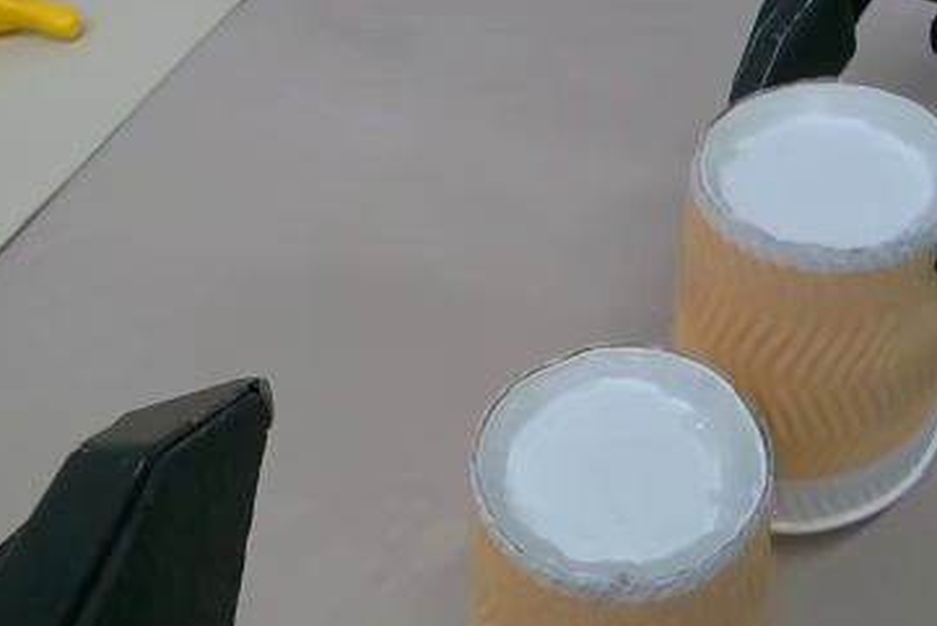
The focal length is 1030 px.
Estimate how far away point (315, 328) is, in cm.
31.3
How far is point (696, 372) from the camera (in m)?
0.190
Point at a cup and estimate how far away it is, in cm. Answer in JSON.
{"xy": [824, 203], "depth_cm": 20.5}
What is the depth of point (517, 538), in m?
0.175
